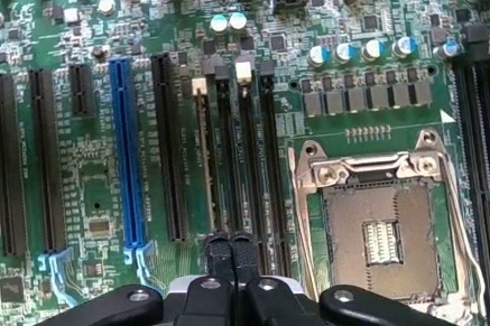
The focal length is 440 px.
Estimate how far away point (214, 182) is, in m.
0.214
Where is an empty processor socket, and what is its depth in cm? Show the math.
Pixel: (382, 234)
Edge pixels: (328, 248), (433, 236)
Apparent size = √((433 - 328)² + (248 - 236)²) = 106 px
Real size ≈ 4.9 cm
Distance = focal length × real size / apparent size = 440 × 4.9 / 106 = 20.3 cm
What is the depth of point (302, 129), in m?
0.215
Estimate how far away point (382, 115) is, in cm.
21.3
